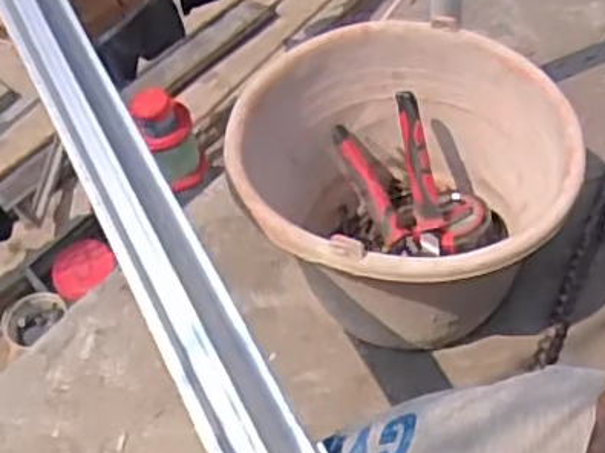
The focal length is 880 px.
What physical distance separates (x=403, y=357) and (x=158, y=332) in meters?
0.336

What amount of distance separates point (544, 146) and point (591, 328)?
186mm

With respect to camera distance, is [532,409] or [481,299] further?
[481,299]

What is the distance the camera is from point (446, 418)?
479mm

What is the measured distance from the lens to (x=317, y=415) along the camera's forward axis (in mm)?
801

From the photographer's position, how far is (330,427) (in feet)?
2.598

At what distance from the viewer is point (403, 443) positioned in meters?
0.474

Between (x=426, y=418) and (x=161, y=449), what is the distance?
0.377 m

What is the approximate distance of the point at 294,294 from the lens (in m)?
0.873

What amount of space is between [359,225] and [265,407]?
0.433 meters

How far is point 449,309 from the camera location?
734 mm

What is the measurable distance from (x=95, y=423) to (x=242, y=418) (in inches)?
15.45

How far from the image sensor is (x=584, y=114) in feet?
3.058

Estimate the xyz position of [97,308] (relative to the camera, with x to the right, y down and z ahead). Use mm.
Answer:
(-192, 77, 881)

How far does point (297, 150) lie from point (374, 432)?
1.254 feet

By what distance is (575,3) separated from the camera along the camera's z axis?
3.436 feet

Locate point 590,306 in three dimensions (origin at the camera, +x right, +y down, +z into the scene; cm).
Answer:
(28.0, 7.8, 83.2)

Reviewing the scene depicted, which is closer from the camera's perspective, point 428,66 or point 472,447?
point 472,447

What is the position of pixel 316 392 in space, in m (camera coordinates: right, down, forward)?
(0.016, 0.149, 0.810)

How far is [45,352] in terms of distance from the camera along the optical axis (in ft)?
2.837
